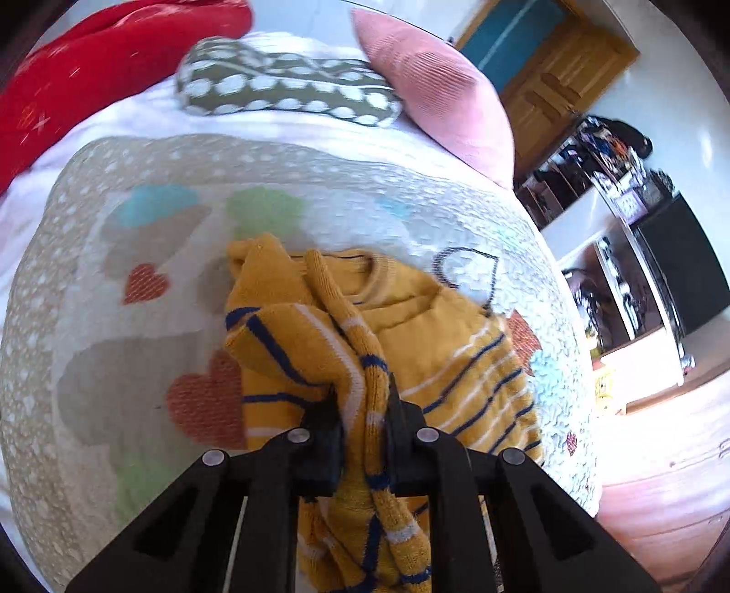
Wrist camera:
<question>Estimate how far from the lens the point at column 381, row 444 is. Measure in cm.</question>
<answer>The distance between the lens and the point at column 381, row 444 is 8.5 cm.</answer>
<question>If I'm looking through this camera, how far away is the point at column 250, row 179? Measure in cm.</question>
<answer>In this image, the depth of the point at column 250, row 179 is roughly 28.5 cm.</answer>
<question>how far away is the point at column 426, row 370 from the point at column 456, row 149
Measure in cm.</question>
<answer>The Euclidean distance from the point at column 456, row 149 to the point at column 426, row 370 measures 46.5 cm.</answer>
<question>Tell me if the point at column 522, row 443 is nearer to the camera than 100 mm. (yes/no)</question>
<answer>No</answer>
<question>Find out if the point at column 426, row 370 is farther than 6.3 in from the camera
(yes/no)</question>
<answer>Yes</answer>
